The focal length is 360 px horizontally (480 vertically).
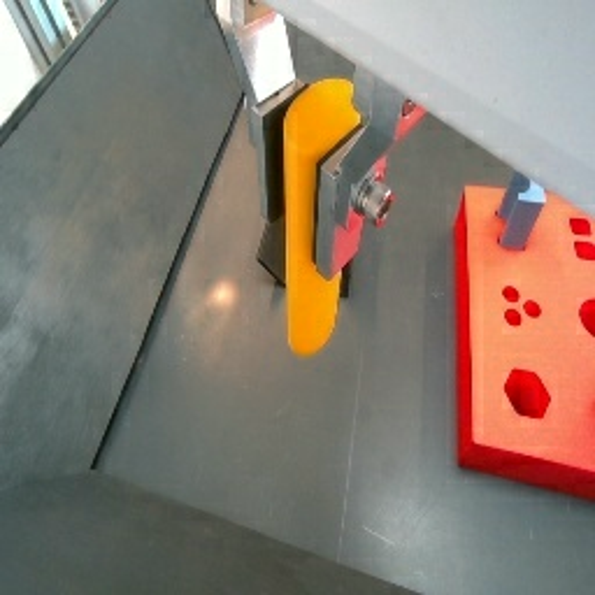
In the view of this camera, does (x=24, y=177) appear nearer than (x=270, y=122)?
No

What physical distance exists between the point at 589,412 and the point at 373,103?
12.37 inches

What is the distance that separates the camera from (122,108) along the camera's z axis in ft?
1.53

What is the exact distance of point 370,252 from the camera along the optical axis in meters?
0.45

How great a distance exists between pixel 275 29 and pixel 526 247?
13.65 inches

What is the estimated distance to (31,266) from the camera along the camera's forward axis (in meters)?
0.36

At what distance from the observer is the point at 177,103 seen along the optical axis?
20.71 inches

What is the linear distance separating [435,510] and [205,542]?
0.656 ft

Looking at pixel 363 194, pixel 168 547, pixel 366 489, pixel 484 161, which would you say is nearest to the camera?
pixel 363 194

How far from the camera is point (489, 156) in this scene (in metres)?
0.50

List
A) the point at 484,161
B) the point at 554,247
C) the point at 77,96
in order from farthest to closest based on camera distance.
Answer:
the point at 484,161 > the point at 77,96 > the point at 554,247

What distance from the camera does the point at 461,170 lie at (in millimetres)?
495

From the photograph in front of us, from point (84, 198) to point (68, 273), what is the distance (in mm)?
71

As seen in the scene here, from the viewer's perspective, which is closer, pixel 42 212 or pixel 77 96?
pixel 42 212

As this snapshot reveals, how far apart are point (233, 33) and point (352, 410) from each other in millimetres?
301

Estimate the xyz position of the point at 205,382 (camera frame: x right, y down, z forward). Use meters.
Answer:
(-0.093, 0.070, 0.398)

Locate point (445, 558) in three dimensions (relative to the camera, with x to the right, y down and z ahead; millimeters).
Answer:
(129, 165, 301)

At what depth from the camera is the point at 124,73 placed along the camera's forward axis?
477mm

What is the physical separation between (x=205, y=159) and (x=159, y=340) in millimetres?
225

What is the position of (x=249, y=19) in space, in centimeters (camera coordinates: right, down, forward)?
(-1.3, -6.9, 11.8)

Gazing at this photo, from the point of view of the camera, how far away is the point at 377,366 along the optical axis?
0.38 metres

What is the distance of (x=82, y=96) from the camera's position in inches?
17.08

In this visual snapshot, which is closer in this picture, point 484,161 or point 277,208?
point 277,208
